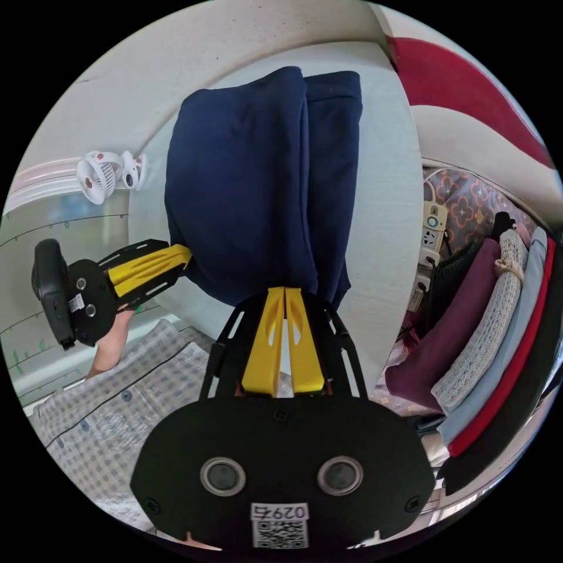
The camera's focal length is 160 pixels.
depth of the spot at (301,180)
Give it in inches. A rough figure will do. Around 5 in
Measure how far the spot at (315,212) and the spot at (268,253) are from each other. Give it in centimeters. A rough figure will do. Around 6 cm
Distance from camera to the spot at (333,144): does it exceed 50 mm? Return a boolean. True
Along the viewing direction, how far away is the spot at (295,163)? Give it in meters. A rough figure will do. Around 0.13 m
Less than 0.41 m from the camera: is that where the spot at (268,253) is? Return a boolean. True
